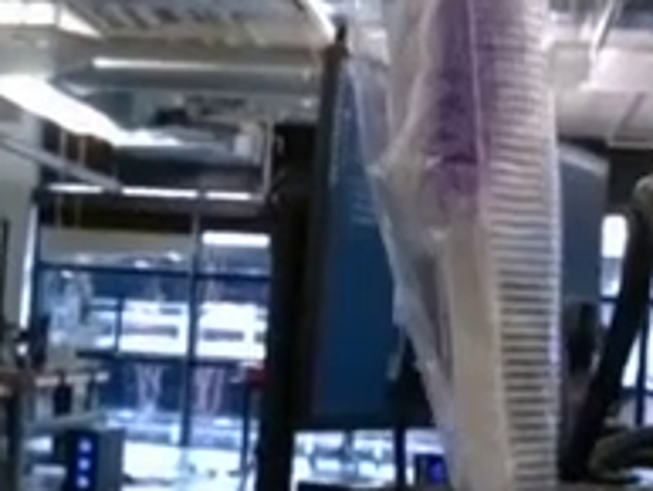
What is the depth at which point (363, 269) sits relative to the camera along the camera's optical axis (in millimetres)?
1234

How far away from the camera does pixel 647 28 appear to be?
4.42 meters

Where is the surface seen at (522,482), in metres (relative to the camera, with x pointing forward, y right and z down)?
(0.095, 0.017, 0.021)

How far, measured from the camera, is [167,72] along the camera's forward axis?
5.58 metres

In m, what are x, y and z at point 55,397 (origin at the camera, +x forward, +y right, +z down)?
(5.613, -1.370, 0.783)

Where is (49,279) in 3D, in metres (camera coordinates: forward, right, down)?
(5.674, -1.406, 0.183)

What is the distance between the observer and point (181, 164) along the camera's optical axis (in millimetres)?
5756

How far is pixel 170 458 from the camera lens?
217.70 inches

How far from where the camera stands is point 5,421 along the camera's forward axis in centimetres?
556.6

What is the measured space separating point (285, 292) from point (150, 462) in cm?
444.9

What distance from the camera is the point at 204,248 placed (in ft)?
18.53

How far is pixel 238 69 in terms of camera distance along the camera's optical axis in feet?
18.29

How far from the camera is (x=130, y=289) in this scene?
565.9cm
